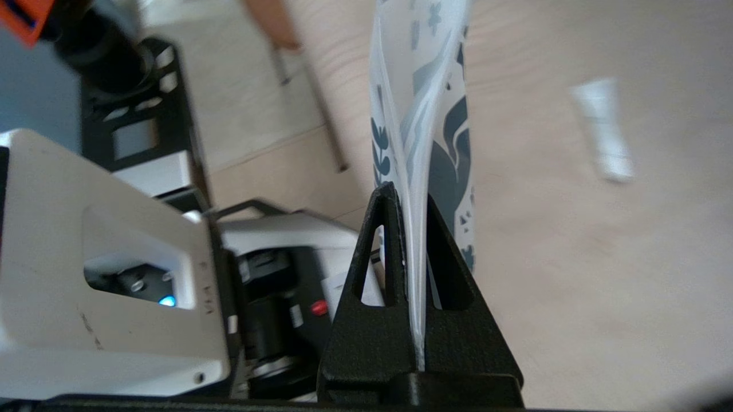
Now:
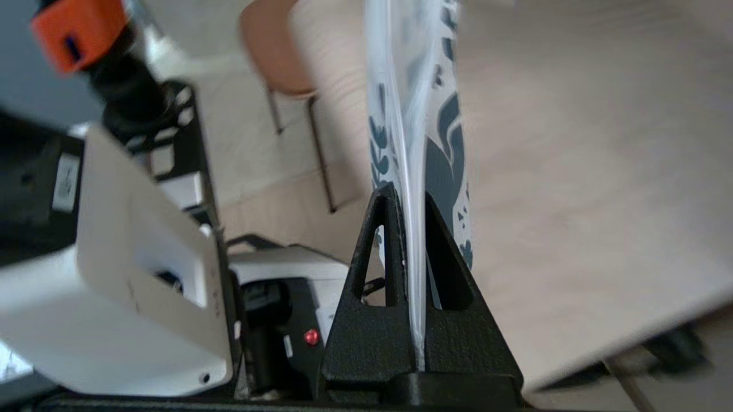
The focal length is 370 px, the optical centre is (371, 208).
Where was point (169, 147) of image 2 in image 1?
[151, 122]
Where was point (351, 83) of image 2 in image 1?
[343, 55]
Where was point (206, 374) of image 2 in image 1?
[200, 373]
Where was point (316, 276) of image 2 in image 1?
[324, 244]
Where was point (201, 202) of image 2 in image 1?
[188, 183]
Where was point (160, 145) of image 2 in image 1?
[143, 117]
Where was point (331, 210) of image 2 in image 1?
[340, 168]
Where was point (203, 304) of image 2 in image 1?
[190, 305]
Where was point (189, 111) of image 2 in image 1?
[172, 76]
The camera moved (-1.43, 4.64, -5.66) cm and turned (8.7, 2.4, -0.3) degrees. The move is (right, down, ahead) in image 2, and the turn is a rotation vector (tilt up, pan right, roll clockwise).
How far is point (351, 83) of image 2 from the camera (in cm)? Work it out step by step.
Match in image 1: (343, 55)
Lens distortion: small
With the camera's turn undone = (343, 55) rotated by (-8.7, -2.4, 0.3) degrees = (330, 117)
Disparity in y = 117 - 83 = 34 px
Pixels from centre = 117 - 208 = -91 px
Depth = (focal length × move down - pixels from centre × move ahead) / disparity = (370 × 4.64 - (-91) × (-5.66)) / 34 = (1716.8 - 515.06) / 34 = 1201.74 / 34 = 35.3 cm
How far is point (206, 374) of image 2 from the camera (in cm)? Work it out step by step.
Match in image 1: (200, 373)
Lens distortion: small
With the camera's turn undone = (200, 373) rotated by (-8.7, -2.4, 0.3) degrees = (164, 449)
Disparity in y = 449 - 374 = 75 px
Pixels from centre = 449 - 208 = 241 px
Depth = (focal length × move down - pixels from centre × move ahead) / disparity = (370 × 4.64 - 241 × (-5.66)) / 75 = (1716.8 - (-1364.06)) / 75 = 3080.86 / 75 = 41.1 cm
